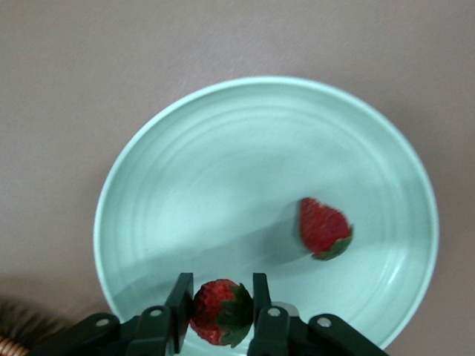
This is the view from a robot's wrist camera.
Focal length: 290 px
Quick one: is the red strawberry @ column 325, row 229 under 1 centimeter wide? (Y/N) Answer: N
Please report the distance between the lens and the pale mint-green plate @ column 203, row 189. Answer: 17.8 centimeters
